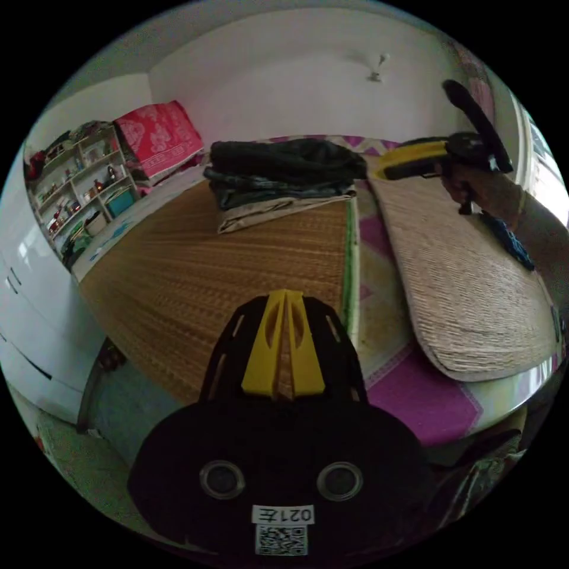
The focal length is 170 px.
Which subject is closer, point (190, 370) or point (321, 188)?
point (190, 370)

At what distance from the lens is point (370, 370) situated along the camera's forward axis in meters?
0.211

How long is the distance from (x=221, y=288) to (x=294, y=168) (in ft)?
1.143

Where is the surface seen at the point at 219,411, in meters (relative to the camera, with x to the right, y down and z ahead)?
(-0.024, 0.043, 0.047)

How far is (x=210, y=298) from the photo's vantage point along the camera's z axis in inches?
11.32

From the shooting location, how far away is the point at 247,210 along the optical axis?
0.405 metres

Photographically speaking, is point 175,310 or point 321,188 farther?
point 321,188

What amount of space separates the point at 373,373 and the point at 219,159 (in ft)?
1.807

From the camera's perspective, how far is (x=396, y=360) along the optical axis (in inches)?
8.31

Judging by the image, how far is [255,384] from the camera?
2.44 inches

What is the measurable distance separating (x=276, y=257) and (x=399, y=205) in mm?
520

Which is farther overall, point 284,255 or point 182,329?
point 284,255

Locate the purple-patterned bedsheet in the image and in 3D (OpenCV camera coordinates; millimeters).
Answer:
(414,390), at (186, 147, 177)

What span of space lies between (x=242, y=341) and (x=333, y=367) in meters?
0.046

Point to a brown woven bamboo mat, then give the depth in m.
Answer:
(201, 268), 0.347 m

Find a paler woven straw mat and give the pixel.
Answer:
(468, 280)

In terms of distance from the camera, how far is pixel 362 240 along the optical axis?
387 mm

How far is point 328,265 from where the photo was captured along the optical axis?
0.313 m

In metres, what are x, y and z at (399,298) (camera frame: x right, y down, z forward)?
(0.209, 0.016, 0.276)

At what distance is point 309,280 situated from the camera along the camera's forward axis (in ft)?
0.959
